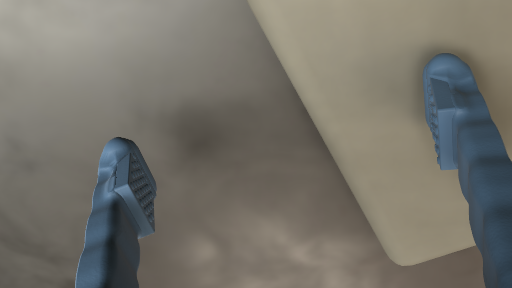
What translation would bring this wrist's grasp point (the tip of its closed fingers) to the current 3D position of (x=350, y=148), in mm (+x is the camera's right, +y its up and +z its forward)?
(35, -9, 8)

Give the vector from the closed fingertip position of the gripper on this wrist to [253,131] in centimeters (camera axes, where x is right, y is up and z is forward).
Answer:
(-1.1, 0.0, 3.3)

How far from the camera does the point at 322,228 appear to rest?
0.811ft

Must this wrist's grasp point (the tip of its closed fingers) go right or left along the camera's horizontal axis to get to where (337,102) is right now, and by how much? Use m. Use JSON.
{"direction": "right", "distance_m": 0.026}

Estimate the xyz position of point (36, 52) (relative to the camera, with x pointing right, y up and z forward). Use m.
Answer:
(-0.106, 0.044, 0.189)

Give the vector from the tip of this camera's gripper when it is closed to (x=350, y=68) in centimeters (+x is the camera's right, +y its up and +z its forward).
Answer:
(2.9, 2.4, -1.3)

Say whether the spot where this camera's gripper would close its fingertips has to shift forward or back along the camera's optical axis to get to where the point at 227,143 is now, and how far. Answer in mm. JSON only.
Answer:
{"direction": "forward", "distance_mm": 38}

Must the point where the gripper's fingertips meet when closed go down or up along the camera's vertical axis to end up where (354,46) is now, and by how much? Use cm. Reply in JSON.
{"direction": "up", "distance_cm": 3.2}

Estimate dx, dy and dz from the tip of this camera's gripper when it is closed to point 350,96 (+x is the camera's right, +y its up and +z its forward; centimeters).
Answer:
(3.1, 1.3, -0.7)

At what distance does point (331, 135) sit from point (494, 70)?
72 millimetres

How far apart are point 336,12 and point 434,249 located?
0.15m

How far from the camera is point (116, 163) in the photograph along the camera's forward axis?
162 mm

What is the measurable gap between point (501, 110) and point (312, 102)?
0.270 ft

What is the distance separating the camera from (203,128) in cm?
21.0

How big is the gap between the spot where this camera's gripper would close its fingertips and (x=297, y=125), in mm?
33

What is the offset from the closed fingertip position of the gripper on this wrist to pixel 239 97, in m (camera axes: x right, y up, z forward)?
(-0.018, 0.016, 0.023)

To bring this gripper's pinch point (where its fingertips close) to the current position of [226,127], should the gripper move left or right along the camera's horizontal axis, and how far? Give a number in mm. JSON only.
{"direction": "left", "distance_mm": 26}

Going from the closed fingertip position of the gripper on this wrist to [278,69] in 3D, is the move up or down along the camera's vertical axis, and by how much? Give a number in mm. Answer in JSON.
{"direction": "up", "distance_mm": 29}

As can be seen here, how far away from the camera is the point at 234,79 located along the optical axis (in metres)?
0.19

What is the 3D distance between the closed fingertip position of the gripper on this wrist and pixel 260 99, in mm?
29
